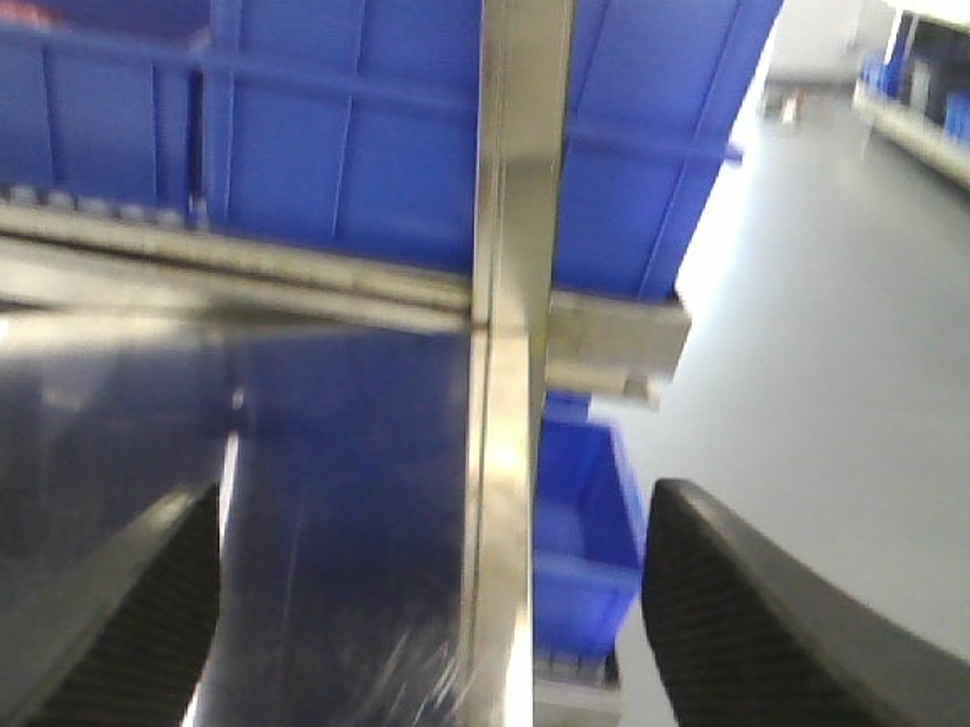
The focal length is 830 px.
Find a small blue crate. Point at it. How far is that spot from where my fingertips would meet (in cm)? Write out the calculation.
Where the fingertips would meet: at (432, 541), depth ≈ 12.0 cm
Small blue crate: at (588, 505), depth ≈ 132.7 cm
Forward = object depth - fingertip depth = 132.7 - 12.0 = 120.7 cm
Right of the fingertips ≈ 25.2 cm
Down from the fingertips ≈ 24.2 cm
Distance = √(forward² + right² + down²) = √(120.7² + 25.2² + 24.2²) = 125.7 cm
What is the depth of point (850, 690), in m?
0.069
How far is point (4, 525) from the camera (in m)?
0.490
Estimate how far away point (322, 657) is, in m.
0.414
